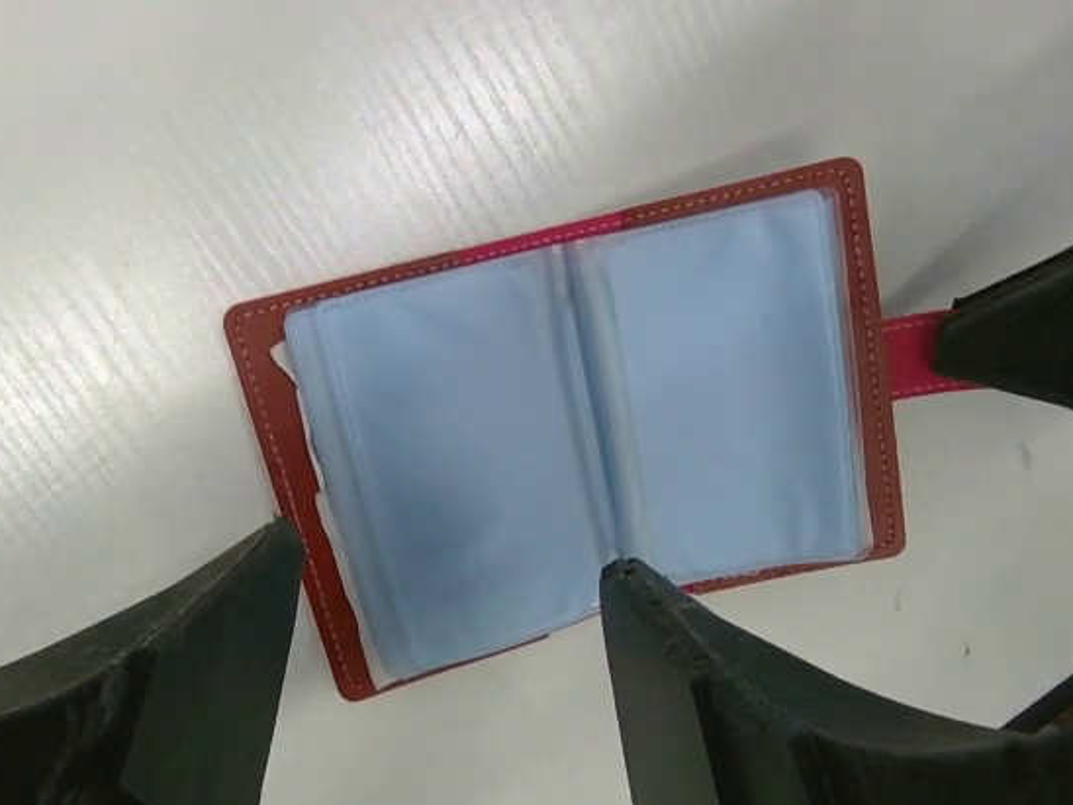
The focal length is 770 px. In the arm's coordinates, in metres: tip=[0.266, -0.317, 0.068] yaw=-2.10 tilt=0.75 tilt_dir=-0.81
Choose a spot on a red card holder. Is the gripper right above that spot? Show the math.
Red card holder: pixel (253, 324)
Going straight down, the gripper lands at: (411, 530)
Error right in the picture ≈ -0.035 m
Error up in the picture ≈ 0.050 m
Picture right, in the arm's axes = (cos(yaw), sin(yaw)) = (cos(-2.10), sin(-2.10)) = (-0.505, -0.863)
Picture up, in the arm's axes = (-sin(yaw), cos(yaw)) = (0.863, -0.505)
Move = error right × picture right + error up × picture up = -0.035 × (-0.505, -0.863) + 0.050 × (0.863, -0.505) = (0.061, 0.005) m
Target = tip + move = (0.266, -0.317) + (0.061, 0.005) = (0.327, -0.312) m
Length of the move = √(0.061² + 0.005²) = 0.061 m
Lined up (within 0.02 m)? 0.061 ≥ 0.02, so no
